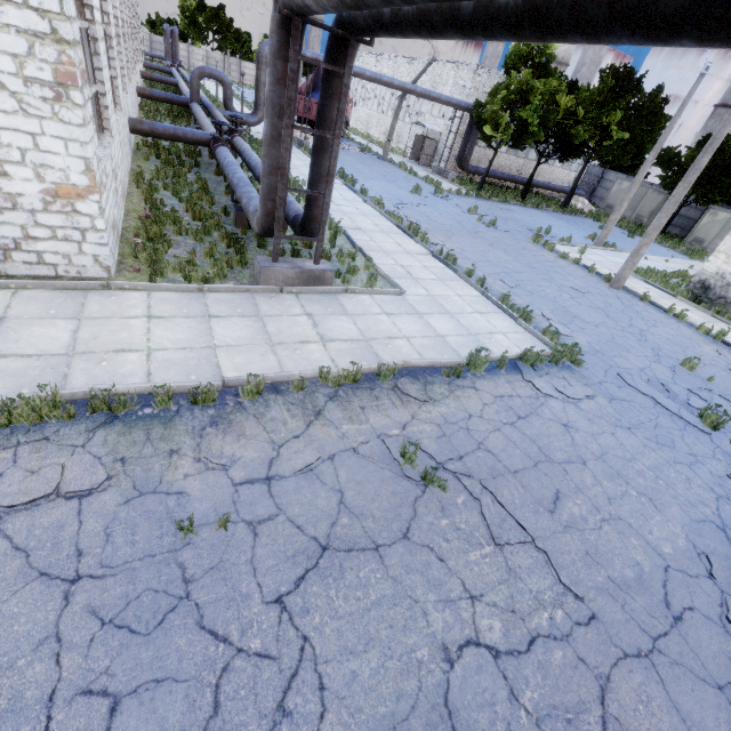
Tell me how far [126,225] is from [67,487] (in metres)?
7.97

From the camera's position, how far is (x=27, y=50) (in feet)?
16.8

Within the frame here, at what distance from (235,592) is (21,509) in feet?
7.67

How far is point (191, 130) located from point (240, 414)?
1531 cm

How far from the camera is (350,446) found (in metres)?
5.34

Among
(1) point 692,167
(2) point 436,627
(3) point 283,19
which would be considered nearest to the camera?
(2) point 436,627

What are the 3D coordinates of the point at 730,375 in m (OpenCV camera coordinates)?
(10.70, 0.28, 10.72)

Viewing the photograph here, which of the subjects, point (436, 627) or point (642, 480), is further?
point (642, 480)

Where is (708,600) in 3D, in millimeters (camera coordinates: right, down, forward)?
(4413, 3018, 4699)

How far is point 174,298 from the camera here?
7301mm

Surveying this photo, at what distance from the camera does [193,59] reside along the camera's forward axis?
6469 centimetres

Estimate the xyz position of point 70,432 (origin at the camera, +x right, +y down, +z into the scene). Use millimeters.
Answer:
(-3597, 814, 4453)

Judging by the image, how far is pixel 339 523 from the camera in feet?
14.3

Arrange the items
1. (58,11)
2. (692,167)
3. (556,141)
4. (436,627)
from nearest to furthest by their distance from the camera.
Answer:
(436,627), (58,11), (692,167), (556,141)

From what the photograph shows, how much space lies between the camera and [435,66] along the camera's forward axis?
32.6m

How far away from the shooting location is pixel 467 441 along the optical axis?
19.7 feet

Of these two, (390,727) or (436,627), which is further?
(436,627)

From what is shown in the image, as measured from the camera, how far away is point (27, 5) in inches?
193

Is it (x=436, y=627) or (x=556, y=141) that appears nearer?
(x=436, y=627)

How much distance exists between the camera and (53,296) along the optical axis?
6477 millimetres

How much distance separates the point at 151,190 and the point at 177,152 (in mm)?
6061

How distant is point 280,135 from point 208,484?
6513mm

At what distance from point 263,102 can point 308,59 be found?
20711 mm
